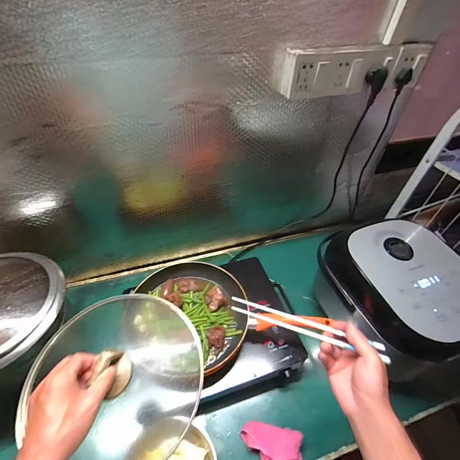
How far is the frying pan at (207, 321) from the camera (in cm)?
65.1
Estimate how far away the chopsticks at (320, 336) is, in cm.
43.2
